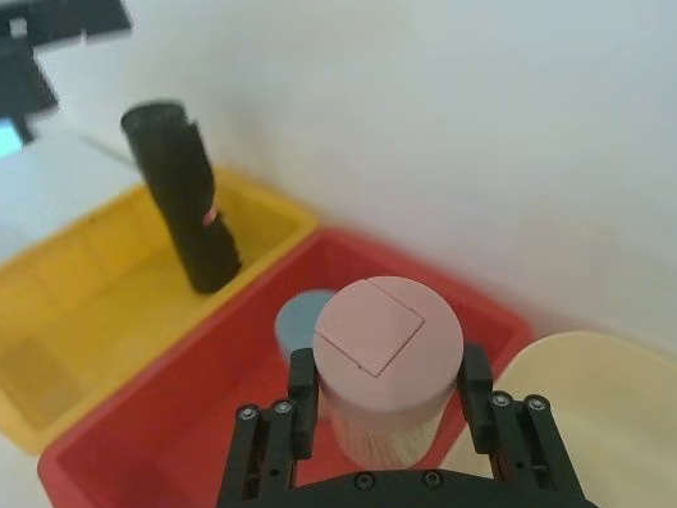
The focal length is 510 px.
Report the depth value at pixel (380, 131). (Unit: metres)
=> Approximately 0.337 metres.
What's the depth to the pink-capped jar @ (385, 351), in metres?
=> Approximately 0.160 metres.
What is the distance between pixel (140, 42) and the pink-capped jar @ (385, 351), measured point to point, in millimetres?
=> Approximately 425 millimetres.
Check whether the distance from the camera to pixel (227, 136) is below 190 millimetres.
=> No.
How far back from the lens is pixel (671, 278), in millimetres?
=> Approximately 261 millimetres.
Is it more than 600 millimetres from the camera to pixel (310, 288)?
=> No.
